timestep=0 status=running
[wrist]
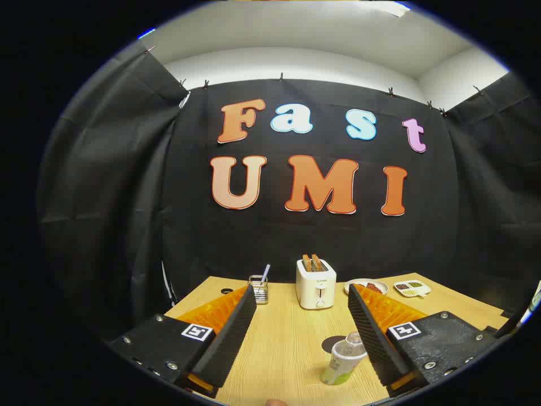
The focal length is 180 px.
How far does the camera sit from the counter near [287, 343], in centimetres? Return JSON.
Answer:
{"value_cm": 33.9}
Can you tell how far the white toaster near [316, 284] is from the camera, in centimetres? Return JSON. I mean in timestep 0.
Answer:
{"value_cm": 50.9}
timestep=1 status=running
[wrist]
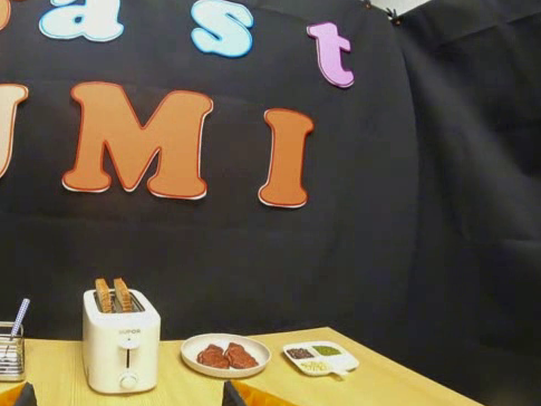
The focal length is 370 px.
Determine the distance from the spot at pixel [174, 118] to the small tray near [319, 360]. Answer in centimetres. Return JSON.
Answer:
{"value_cm": 74.6}
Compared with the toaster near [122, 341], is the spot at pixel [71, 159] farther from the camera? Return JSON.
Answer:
{"value": true}
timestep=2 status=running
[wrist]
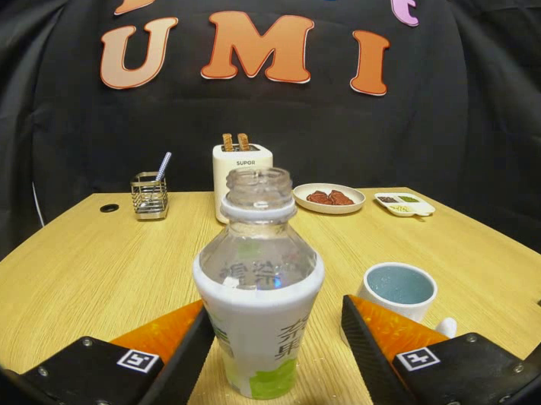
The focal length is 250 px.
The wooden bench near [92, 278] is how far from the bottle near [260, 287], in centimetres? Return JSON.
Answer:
{"value_cm": 33.0}
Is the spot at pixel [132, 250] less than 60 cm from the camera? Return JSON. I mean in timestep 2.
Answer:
{"value": true}
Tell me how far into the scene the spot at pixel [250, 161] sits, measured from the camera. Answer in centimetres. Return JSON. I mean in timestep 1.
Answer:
{"value_cm": 98.8}
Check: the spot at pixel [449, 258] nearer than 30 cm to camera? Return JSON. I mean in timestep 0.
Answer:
{"value": false}
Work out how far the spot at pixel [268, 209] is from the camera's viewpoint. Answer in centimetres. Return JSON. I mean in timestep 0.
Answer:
{"value_cm": 89.5}
